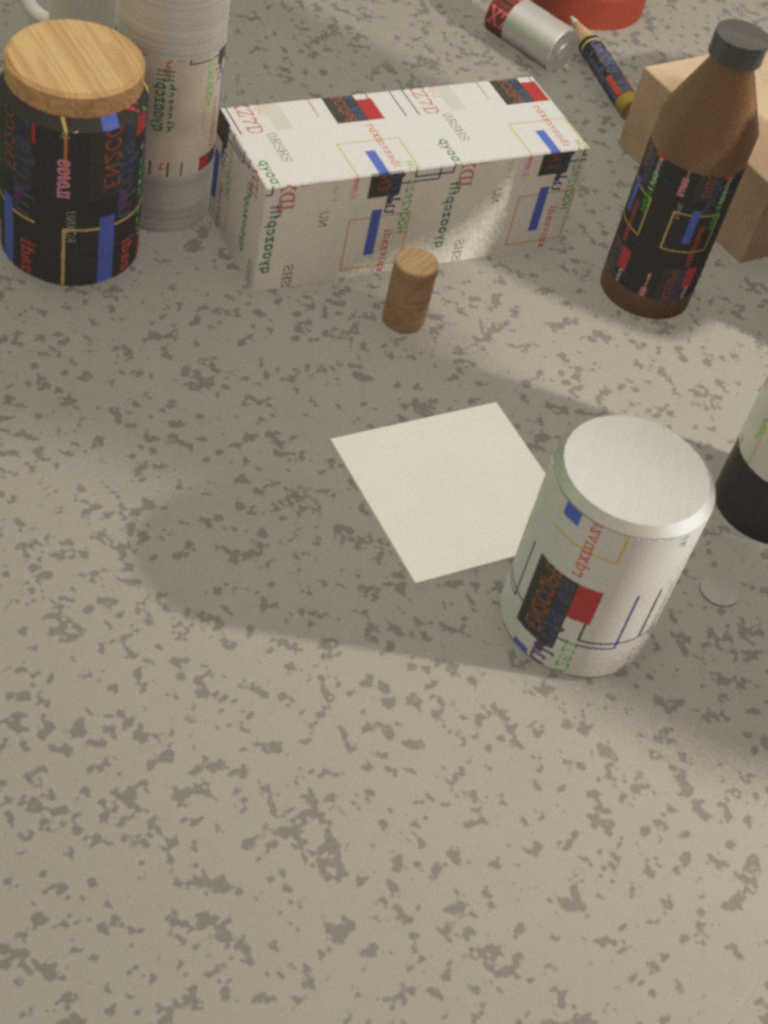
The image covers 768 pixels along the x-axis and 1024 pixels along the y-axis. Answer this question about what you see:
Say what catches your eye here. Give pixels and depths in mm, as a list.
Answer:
- jar (72,151): 775 mm
- bottle (687,177): 844 mm

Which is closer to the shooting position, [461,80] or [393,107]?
[393,107]

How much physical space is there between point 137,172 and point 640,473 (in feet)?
1.080

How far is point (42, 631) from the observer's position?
691 mm

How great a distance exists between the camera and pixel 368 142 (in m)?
0.861

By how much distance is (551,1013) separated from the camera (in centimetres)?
61.1

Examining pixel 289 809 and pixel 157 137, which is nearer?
pixel 289 809

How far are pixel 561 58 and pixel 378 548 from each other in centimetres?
48.4

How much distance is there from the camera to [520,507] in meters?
0.792

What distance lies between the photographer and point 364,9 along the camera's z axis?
109.9 cm

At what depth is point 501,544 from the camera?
2.533ft

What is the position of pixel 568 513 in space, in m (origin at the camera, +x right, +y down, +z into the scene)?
(0.080, 0.001, 0.658)

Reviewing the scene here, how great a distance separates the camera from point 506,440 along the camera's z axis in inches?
32.41

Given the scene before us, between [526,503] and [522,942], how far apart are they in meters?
0.246

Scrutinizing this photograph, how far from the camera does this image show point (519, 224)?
0.921 meters

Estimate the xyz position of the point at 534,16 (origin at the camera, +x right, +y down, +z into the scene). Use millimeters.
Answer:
(106, -349, 1071)

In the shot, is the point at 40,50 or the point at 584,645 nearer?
the point at 584,645
